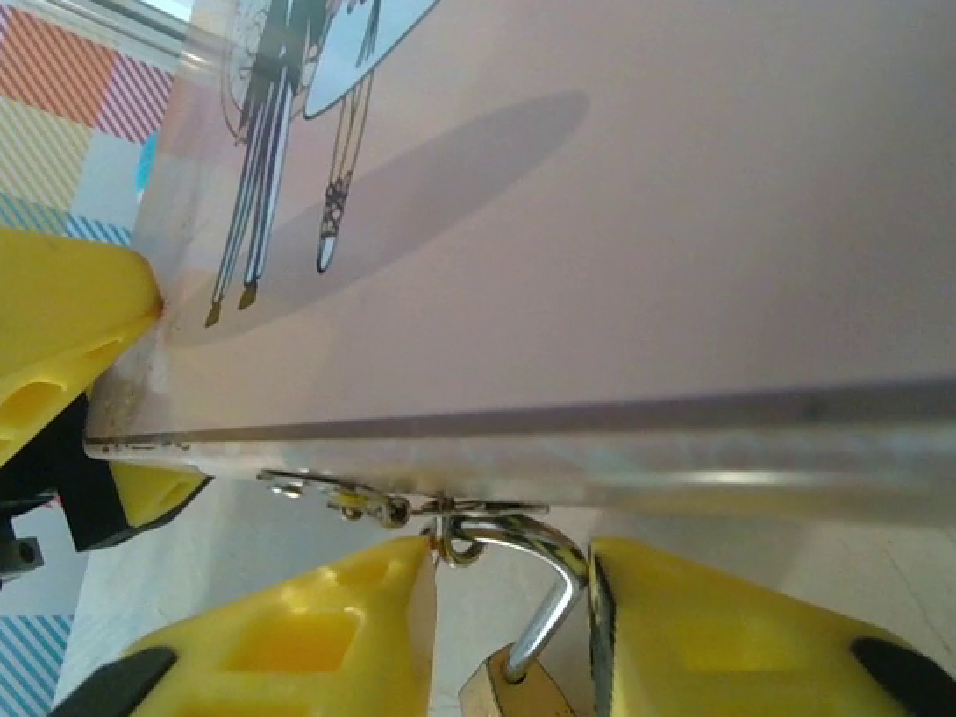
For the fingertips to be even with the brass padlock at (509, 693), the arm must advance 1.6 centimetres.
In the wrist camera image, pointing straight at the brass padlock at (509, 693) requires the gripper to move down.
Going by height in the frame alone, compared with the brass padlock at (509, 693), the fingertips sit higher.
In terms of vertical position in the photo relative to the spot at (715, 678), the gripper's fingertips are further up.
